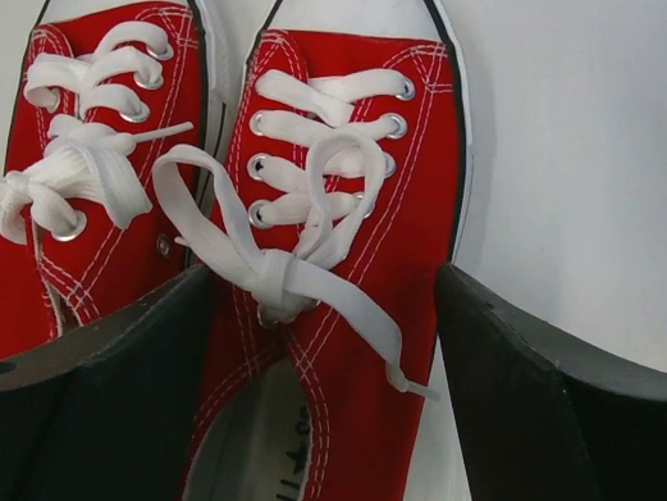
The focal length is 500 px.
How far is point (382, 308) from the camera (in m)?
0.142
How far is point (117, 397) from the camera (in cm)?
8.1
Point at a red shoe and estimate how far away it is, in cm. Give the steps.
Pixel: (356, 62)
Edge pixels: (177, 226), (460, 226)
Size in the image = 460 - 177 = 283 px
Physical size ≈ 9.0 cm
Depth = focal length * physical size / size in the image = 500 * 9.0 / 283 = 15.9 cm
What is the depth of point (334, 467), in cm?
12.6
